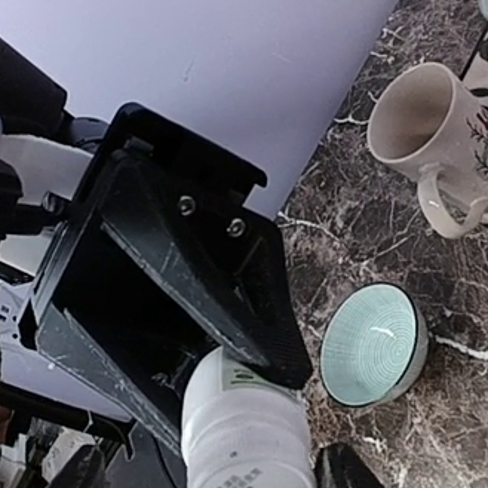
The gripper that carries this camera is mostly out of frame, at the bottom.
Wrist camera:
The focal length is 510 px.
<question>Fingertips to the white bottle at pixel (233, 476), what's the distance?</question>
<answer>0.5 centimetres</answer>
